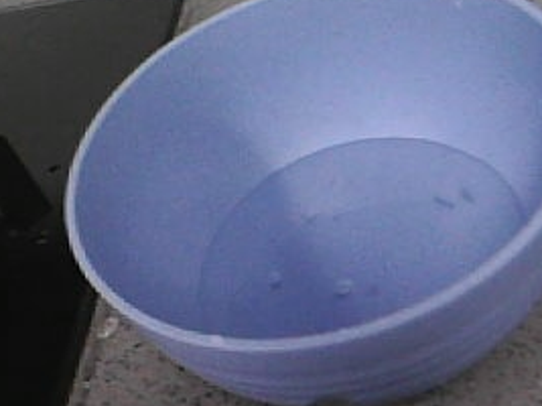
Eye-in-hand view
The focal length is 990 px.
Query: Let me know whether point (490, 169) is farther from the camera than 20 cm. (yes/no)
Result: yes
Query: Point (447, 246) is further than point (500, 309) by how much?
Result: about 7.7 cm
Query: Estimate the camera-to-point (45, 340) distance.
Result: about 34.4 cm
